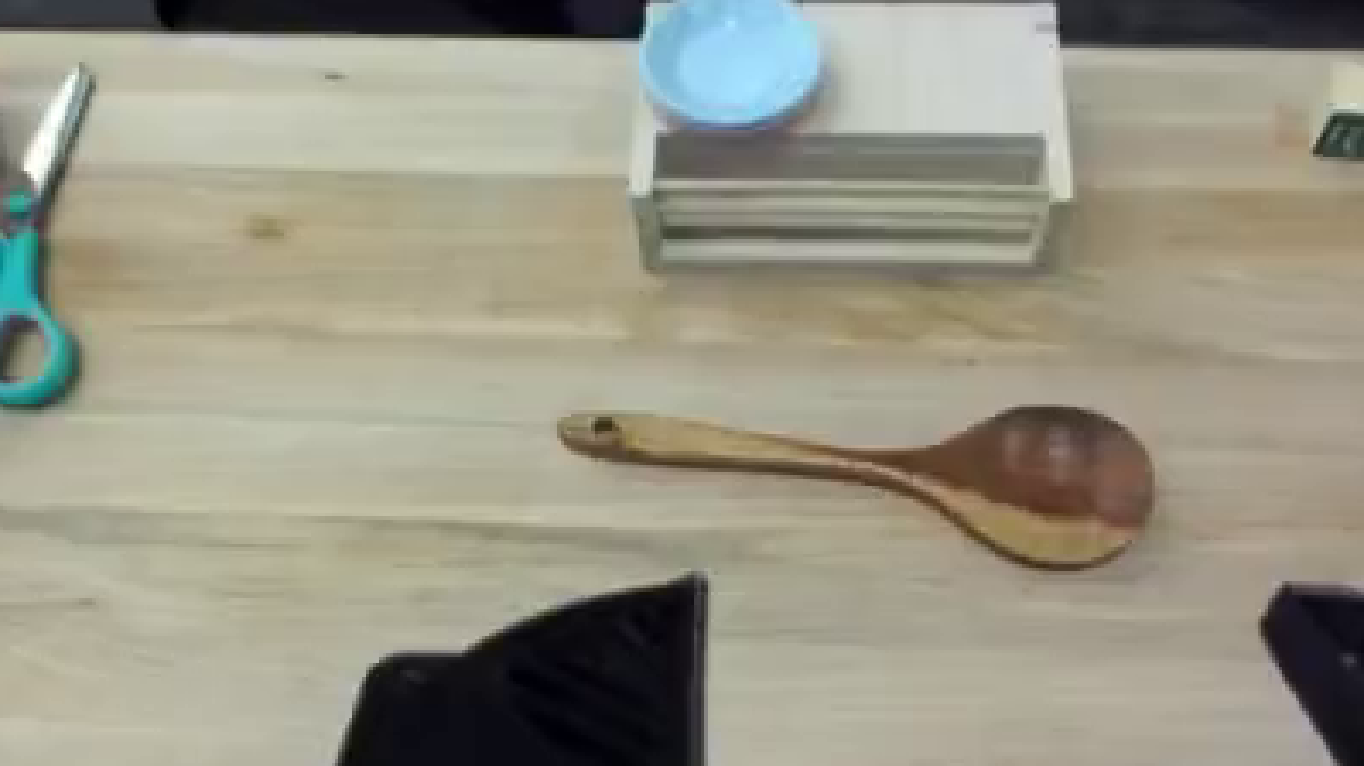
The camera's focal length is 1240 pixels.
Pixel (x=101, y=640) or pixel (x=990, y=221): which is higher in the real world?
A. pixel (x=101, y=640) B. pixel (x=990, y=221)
B
